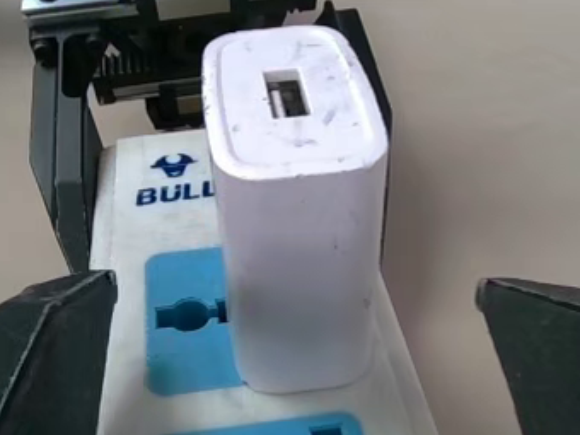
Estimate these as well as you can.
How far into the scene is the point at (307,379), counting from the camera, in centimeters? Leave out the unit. 10.6
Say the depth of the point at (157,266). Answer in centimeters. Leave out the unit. 12.9
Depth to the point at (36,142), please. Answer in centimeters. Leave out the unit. 14.7
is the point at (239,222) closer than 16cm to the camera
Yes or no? yes
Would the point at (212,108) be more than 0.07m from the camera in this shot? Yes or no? yes
